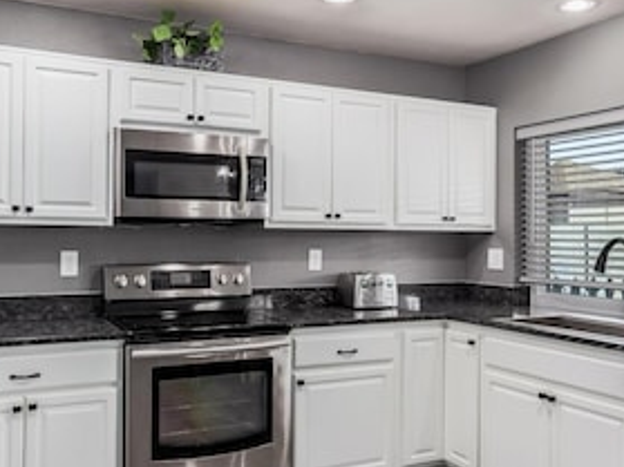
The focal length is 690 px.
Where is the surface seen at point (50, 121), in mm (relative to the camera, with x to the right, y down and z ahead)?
(-1197, -513, 3193)

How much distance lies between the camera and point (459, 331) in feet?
12.2

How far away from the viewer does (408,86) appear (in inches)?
179

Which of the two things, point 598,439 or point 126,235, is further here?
point 126,235

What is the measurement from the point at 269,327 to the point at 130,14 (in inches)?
71.0

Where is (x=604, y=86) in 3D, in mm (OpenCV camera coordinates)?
(1567, -789, 3681)

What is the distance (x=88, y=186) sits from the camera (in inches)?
129

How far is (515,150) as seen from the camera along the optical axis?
4334mm

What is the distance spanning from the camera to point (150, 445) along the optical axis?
119 inches

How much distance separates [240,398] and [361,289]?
1.07m

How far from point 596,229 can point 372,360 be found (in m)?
1.45

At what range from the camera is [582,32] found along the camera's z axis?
12.5 ft

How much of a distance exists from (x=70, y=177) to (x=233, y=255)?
41.8 inches

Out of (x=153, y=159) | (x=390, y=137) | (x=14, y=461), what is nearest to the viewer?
(x=14, y=461)

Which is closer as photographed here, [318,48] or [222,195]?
[222,195]

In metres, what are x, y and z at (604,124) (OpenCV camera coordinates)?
(1.59, -0.59, 3.72)

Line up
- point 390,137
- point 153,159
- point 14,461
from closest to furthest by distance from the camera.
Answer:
point 14,461
point 153,159
point 390,137

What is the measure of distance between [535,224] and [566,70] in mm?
932

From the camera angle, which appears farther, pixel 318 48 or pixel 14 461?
pixel 318 48

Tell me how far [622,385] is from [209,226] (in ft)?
7.21

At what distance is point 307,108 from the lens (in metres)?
3.81

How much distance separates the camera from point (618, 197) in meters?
3.70

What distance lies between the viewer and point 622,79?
3.57 metres
